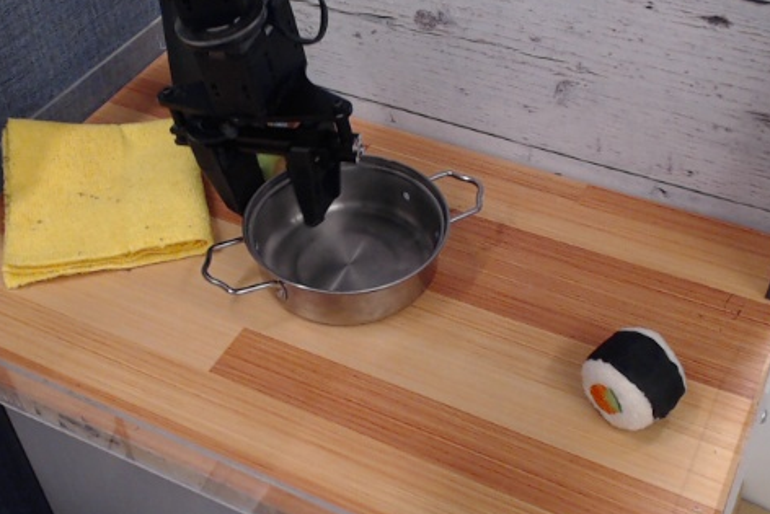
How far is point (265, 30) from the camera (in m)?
0.438
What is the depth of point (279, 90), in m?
0.457
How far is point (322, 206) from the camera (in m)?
0.477
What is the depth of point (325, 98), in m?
0.449
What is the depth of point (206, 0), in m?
0.413
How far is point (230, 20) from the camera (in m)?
0.419
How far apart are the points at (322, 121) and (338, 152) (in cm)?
1.9
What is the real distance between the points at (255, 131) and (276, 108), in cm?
2.7
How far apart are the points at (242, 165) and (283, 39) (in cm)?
7.5
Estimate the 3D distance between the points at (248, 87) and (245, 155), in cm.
6.8
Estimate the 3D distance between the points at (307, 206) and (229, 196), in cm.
4.6
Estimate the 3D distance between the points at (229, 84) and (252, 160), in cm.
7.2
